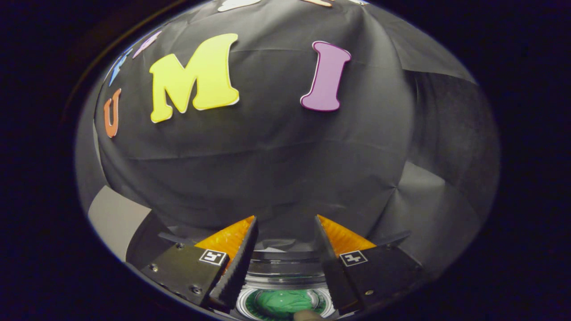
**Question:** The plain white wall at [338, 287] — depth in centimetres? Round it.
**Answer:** I can't find the plain white wall in this picture.

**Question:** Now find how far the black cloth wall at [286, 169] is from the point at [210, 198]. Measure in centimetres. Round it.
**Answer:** Approximately 39 cm.

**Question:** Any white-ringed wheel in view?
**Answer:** No.

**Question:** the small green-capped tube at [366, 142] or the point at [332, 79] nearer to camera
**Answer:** I'd need a view that shows the small green-capped tube, and this one doesn't.

